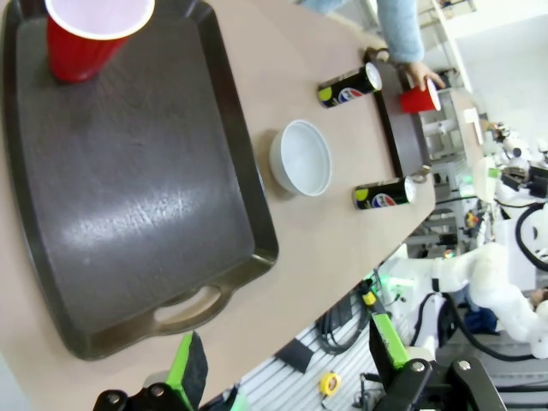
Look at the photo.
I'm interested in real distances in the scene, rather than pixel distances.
> How far are pixel (246, 318) and pixel (447, 116) from each other? Tell me briefly.
Pixel (246, 318) and pixel (447, 116) are 2.617 meters apart.
> How far are pixel (166, 96) and pixel (234, 259) from each other? Tell me briefly.
Pixel (166, 96) and pixel (234, 259) are 0.222 meters apart.
> How far are pixel (35, 129) and pixel (272, 123) from each other? Tell me briefly.
Pixel (35, 129) and pixel (272, 123) are 0.331 meters apart.
> In this picture, how far from the camera is pixel (35, 129)? Tell me briefly.
Pixel (35, 129) sits 0.238 meters from the camera.
> Would you say pixel (188, 307) or pixel (447, 116) is farther from the camera? Use a full sentence.
When pixel (188, 307) and pixel (447, 116) are compared by camera distance, the farther is pixel (447, 116).
